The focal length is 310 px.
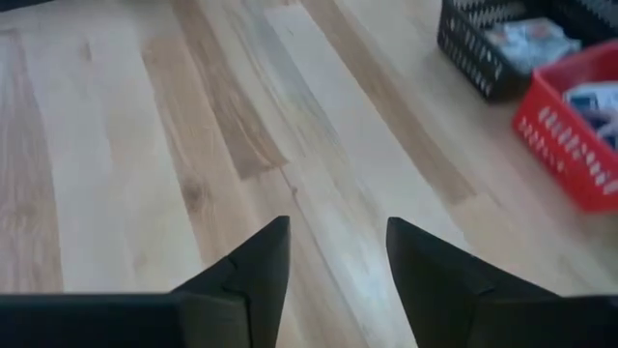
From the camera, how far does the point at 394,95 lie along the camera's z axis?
0.286 metres

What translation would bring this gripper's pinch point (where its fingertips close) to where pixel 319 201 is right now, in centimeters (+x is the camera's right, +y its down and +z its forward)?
(-0.4, 0.1, 12.7)

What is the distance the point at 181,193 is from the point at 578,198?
0.974 ft

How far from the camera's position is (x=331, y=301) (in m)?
0.204

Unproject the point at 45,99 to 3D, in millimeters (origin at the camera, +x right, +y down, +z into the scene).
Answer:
(-235, -67, 277)

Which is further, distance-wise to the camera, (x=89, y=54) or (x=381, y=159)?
(x=89, y=54)

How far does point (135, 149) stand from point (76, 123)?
62 mm

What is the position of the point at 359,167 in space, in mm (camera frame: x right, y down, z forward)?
(39, -6, 250)

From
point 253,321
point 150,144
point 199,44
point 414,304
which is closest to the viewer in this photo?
point 253,321

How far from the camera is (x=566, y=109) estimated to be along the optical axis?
21.0 cm

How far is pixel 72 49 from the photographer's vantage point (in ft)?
1.002

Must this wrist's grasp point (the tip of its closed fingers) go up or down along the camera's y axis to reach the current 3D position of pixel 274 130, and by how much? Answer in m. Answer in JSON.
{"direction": "up", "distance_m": 0.055}

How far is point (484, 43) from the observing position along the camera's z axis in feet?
0.823

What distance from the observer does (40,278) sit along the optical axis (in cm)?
20.7

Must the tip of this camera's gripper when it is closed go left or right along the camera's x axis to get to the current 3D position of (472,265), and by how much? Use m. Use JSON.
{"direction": "right", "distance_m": 0.026}

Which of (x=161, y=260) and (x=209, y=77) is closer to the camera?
(x=161, y=260)

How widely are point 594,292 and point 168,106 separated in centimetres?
34.9

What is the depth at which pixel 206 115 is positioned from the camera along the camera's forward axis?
27.1 centimetres

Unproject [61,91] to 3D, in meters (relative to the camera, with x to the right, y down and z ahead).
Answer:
(-0.225, -0.075, 0.281)

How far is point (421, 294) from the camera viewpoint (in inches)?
3.16

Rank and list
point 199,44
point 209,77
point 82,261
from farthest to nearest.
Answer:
point 199,44 → point 209,77 → point 82,261

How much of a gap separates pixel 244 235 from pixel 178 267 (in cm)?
4.8

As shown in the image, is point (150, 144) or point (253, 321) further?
point (150, 144)

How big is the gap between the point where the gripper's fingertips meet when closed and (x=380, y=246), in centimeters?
12.3

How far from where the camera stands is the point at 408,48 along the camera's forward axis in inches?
12.36

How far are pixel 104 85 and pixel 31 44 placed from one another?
0.329 feet

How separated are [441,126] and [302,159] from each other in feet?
0.407
